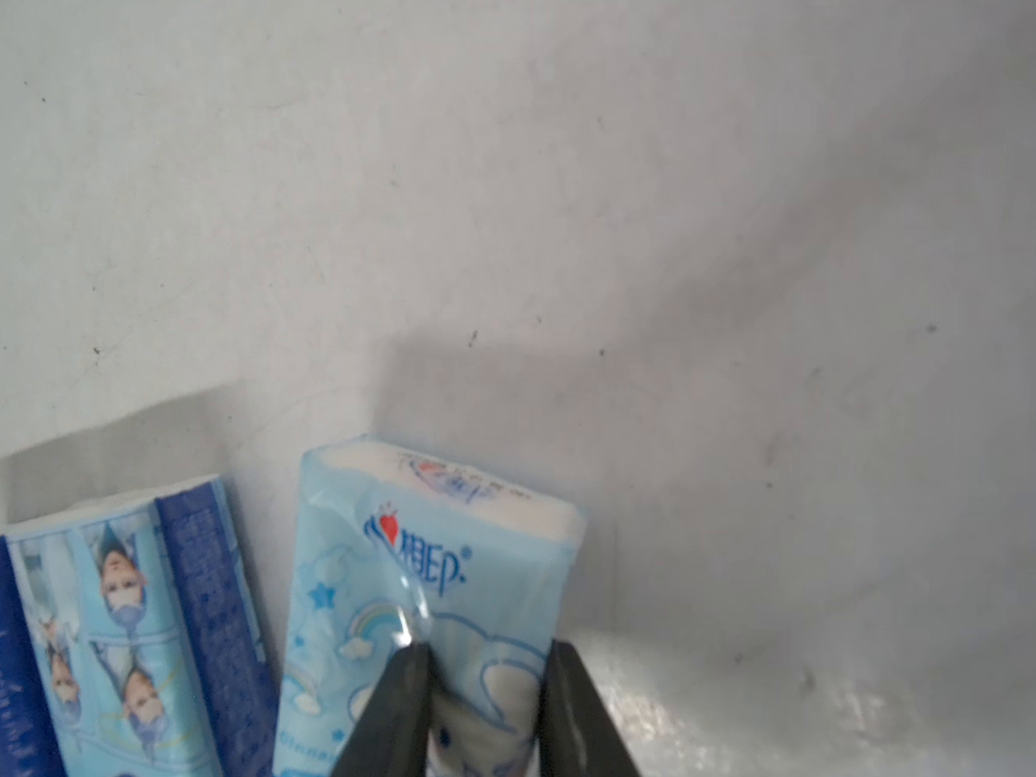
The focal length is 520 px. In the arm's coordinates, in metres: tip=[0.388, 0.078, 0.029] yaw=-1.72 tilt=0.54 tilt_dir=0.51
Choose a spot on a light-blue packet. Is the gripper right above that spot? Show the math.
Light-blue packet: at (435, 553)
Where the gripper would land: (485, 672)
Gap right in the image ≈ -0.005 m
Gap up in the image ≈ 0.025 m
Image right, in the arm's axes = (cos(yaw), sin(yaw)) = (cos(-1.72), sin(-1.72)) = (-0.149, -0.989)
Image up, in the arm's axes = (-sin(yaw), cos(yaw)) = (0.989, -0.149)
Move = gap right * image right + gap up * image up = -0.005 * (-0.149, -0.989) + 0.025 * (0.989, -0.149) = (0.025, 0.001) m
Goal = tip + move = (0.388, 0.078) + (0.025, 0.001) = (0.413, 0.079) m
Length of the move = sqrt(0.025^2 + 0.001^2) = 0.025 m
Lined up (within 0.02 m)? 0.025 >= 0.02, so no
